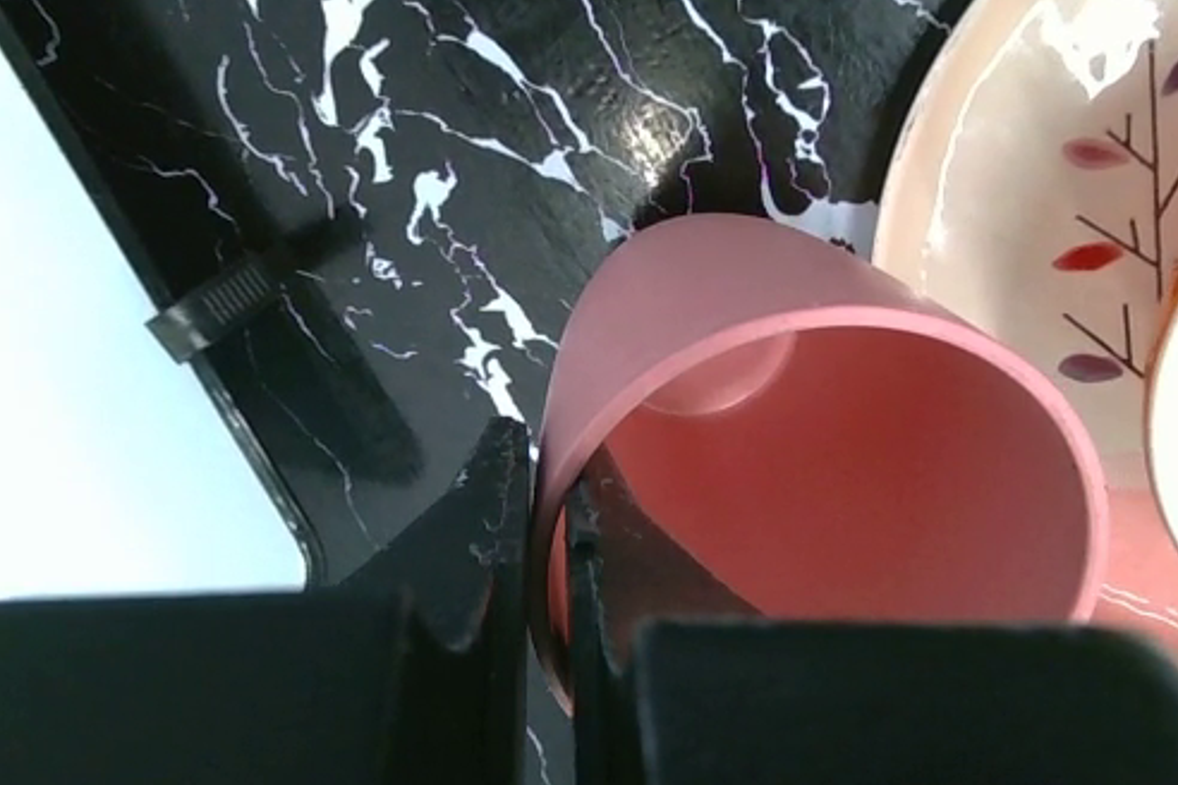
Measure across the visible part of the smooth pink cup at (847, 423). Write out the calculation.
True size ≈ 6.7 cm
Endpoints: (540, 475), (1055, 389)
Apparent size = √((1055 − 540)² + (475 − 389)²) = 522 px
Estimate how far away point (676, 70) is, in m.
0.218
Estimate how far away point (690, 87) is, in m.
0.218
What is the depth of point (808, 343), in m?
0.215
